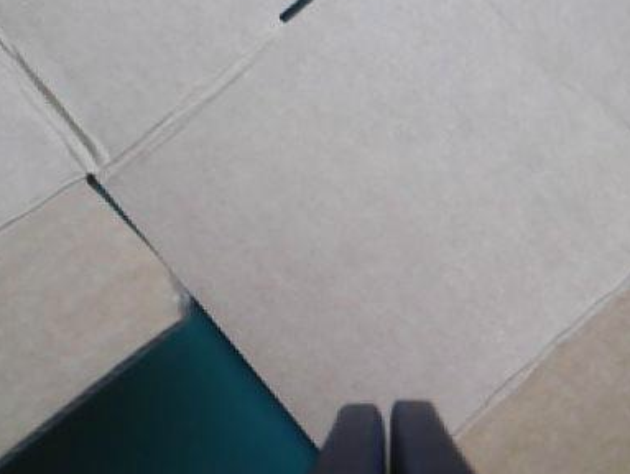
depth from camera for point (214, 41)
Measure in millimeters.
~203mm

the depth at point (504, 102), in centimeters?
~19.3cm

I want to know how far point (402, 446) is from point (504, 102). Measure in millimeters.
~116mm

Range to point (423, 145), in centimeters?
~19.3cm

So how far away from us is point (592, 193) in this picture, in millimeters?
~187mm

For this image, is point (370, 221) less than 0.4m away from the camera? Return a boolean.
true

